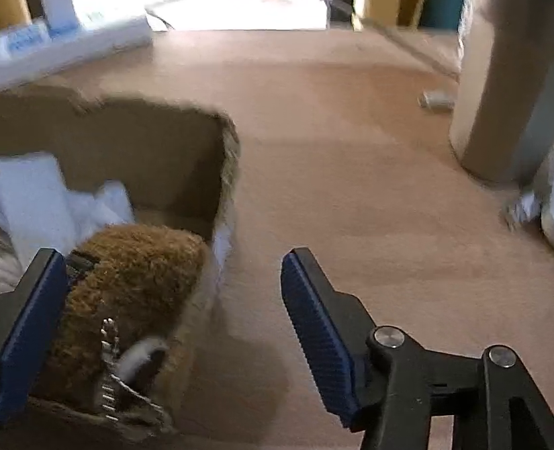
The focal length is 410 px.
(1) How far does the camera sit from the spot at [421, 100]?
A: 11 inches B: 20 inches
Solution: A
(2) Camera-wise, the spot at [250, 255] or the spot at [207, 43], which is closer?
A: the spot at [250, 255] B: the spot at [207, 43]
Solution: A
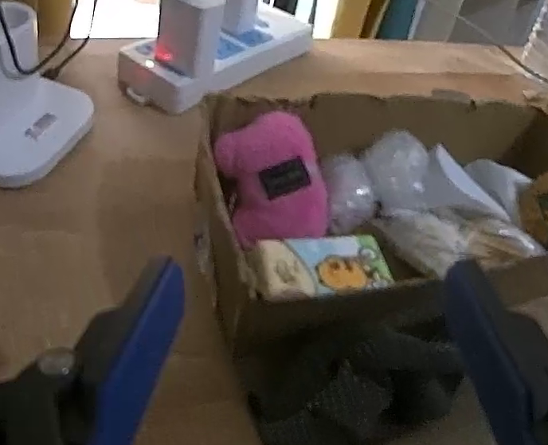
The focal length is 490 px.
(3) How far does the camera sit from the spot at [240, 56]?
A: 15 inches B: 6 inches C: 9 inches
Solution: A
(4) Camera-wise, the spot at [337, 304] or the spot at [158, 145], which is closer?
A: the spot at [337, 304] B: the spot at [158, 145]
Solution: A
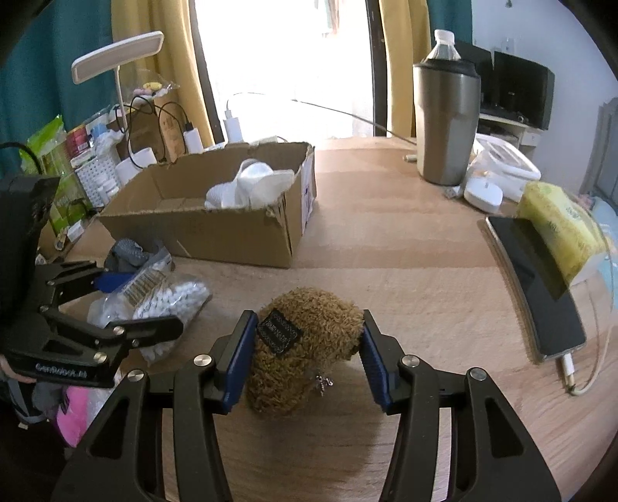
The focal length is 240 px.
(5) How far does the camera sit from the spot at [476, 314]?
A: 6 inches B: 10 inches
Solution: A
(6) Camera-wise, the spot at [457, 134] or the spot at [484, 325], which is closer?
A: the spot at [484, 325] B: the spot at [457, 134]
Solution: A
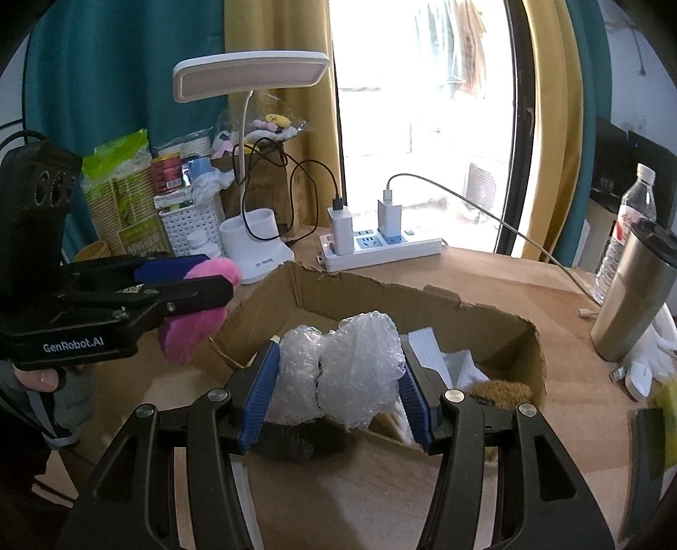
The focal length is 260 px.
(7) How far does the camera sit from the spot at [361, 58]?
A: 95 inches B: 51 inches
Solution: B
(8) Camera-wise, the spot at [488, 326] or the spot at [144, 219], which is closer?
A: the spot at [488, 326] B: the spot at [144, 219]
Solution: A
